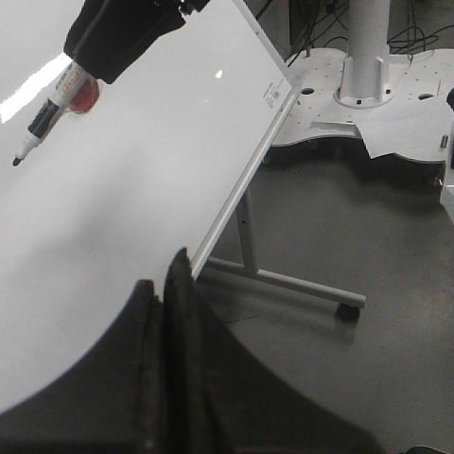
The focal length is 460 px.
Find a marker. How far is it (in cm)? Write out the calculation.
Pixel: (75, 76)
Opposite edges: (23, 143), (82, 69)
Size in the image = √((82 − 23)² + (143 − 69)²) = 95 px
Physical size ≈ 6.7 cm
Depth = focal length × physical size / size in the image = 460 × 6.7 / 95 = 32.4 cm
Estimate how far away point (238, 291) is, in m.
1.423
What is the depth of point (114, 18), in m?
0.290
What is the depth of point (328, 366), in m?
1.196
